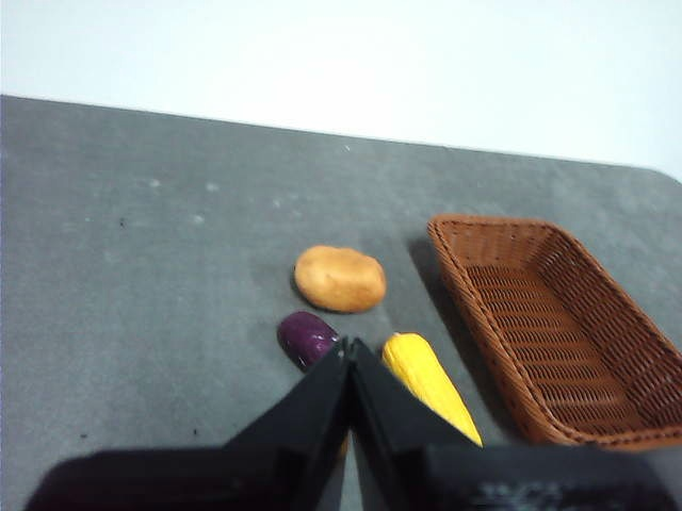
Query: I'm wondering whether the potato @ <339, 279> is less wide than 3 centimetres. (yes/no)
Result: no
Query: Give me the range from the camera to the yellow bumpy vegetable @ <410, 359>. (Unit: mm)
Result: 403 millimetres
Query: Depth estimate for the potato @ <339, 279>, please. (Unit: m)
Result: 0.446 metres
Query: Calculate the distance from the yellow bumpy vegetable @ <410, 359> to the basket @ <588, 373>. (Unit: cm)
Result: 20.2 centimetres
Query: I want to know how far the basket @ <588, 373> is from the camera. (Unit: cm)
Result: 47.9 centimetres
